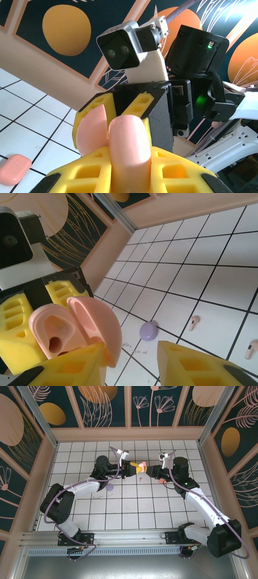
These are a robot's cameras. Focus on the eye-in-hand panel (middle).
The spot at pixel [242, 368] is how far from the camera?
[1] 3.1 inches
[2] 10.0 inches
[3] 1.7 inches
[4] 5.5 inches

2

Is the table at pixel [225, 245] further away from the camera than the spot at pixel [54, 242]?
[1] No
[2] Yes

1

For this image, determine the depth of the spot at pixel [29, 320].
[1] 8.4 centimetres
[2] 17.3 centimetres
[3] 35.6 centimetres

1

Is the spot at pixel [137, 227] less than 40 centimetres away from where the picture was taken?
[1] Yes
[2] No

2

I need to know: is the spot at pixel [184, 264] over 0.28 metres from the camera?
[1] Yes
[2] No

1

